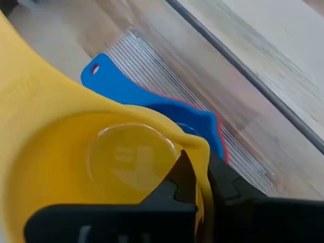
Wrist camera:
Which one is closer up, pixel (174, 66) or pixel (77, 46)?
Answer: It looks like pixel (174, 66) is nearer.
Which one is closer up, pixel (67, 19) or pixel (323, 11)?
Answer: It looks like pixel (323, 11) is nearer.
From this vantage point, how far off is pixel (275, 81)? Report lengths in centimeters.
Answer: Maybe 18.5 centimeters.
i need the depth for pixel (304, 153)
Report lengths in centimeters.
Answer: It's roughly 17.4 centimeters from the lens.
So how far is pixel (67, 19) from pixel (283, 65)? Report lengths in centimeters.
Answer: Straight line: 23.4 centimeters.
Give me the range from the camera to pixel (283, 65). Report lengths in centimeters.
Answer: 18.4 centimeters from the camera.
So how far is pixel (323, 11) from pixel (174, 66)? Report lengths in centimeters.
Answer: Around 13.5 centimeters.
